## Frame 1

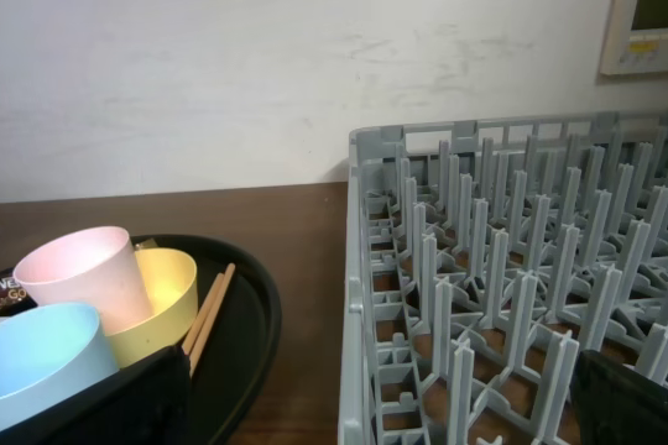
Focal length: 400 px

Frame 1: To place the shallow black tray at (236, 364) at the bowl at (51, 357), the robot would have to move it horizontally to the left in the image.
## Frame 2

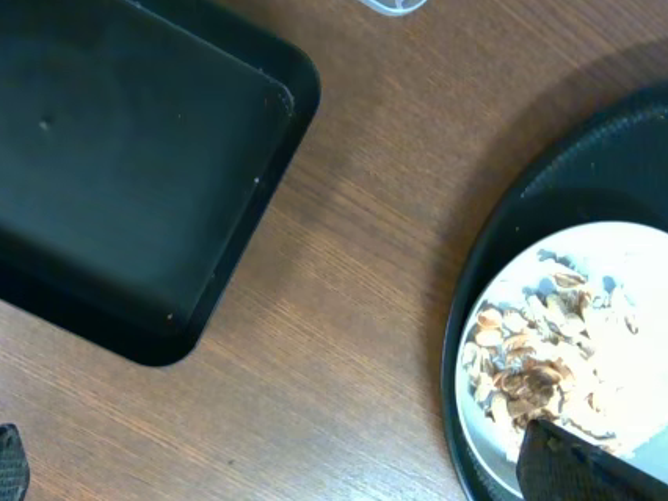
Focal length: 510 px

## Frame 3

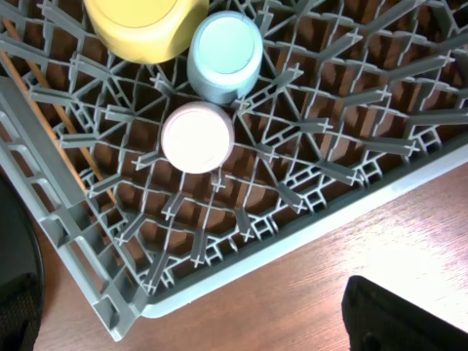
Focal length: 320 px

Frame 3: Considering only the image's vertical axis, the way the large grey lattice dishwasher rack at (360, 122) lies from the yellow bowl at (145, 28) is down.
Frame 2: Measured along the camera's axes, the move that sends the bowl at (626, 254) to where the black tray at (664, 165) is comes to 2.7 cm to the right, 5.8 cm up and 0.3 cm forward.
